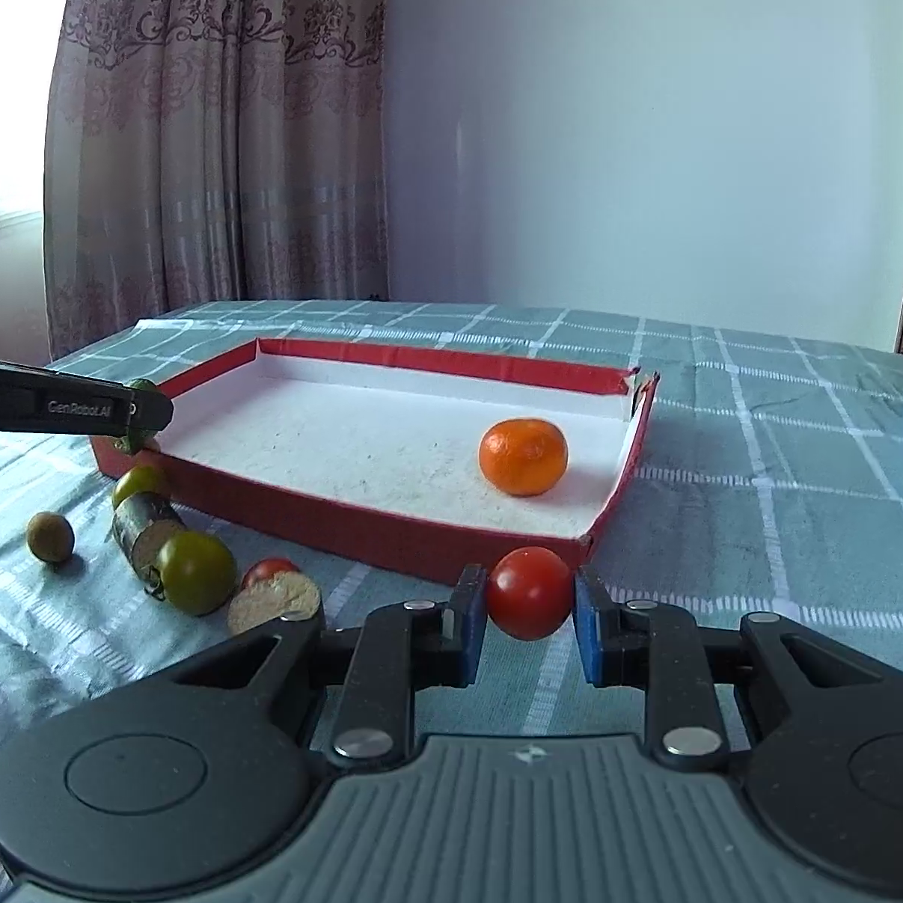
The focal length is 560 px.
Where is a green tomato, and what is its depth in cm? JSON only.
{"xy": [195, 571], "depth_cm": 18.8}
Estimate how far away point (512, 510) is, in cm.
27.6
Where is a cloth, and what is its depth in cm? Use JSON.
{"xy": [834, 545], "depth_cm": 24.6}
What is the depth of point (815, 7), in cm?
72.2
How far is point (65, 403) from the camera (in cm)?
14.6
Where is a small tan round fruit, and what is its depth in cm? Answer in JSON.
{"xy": [49, 536], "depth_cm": 20.1}
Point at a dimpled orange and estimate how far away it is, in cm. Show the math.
Location: (524, 457)
Edge pixels: (477, 457), (568, 457)
Apparent size = 568 - 477 = 91 px
True size: about 4.5 cm
Depth = focal length * true size / apparent size = 560 * 4.5 / 91 = 27.7 cm
